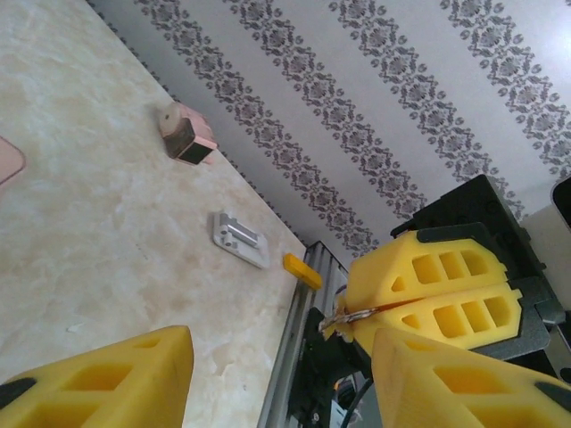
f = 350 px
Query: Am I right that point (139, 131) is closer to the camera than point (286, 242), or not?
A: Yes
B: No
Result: A
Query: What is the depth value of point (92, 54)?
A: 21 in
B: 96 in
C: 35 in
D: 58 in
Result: A
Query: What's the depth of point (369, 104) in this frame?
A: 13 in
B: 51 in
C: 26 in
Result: C
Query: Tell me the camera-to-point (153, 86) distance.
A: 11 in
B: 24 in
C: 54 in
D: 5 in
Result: B
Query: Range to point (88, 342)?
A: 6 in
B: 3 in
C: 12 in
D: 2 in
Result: C
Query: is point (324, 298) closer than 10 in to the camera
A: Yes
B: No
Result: B
